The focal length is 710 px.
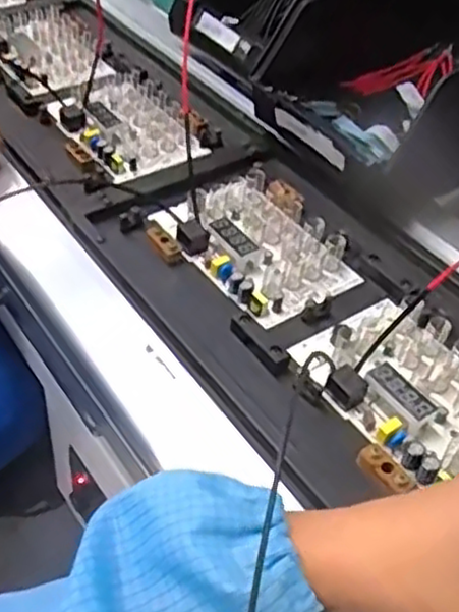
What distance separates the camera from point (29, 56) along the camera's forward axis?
670 millimetres

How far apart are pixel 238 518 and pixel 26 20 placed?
0.609 m

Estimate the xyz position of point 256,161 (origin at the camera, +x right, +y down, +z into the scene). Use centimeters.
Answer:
(2.2, -11.6, 57.1)

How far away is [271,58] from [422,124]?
133mm

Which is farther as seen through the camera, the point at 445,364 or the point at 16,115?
the point at 16,115

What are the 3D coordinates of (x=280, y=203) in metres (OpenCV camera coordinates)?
(0.037, -0.075, 0.523)

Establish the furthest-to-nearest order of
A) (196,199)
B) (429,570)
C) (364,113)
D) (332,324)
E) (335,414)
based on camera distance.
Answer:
(364,113), (196,199), (332,324), (335,414), (429,570)

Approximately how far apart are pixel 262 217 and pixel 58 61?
30.2 centimetres

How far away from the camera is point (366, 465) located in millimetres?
380

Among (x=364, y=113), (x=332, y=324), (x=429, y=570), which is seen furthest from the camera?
(x=364, y=113)

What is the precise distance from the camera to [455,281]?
497mm

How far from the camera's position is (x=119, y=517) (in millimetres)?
301

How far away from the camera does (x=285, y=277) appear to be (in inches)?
19.01

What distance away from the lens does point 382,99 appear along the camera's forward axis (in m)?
0.633

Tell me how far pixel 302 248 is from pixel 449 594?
0.275m

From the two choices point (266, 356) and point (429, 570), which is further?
point (266, 356)

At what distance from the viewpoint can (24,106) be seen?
2.008 feet

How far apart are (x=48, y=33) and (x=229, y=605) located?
23.67 inches

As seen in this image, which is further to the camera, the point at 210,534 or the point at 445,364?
the point at 445,364

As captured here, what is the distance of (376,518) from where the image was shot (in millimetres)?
295

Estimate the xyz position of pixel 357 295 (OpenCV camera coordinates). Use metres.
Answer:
(0.085, -0.007, 0.479)

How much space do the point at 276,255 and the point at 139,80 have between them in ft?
0.783

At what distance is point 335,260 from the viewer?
1.627 ft
